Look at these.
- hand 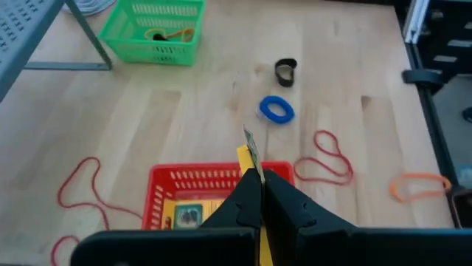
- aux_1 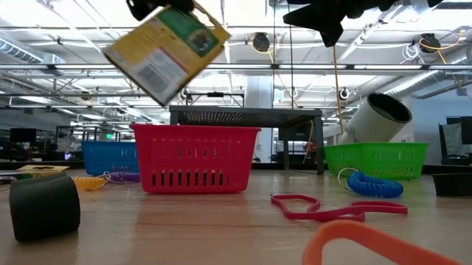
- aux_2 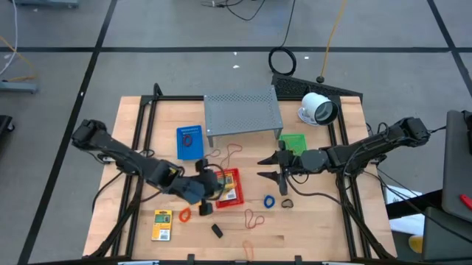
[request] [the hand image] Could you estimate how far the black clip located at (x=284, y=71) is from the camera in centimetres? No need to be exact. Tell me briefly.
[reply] The depth is 40 cm.
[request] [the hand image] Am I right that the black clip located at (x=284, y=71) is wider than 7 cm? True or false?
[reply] false
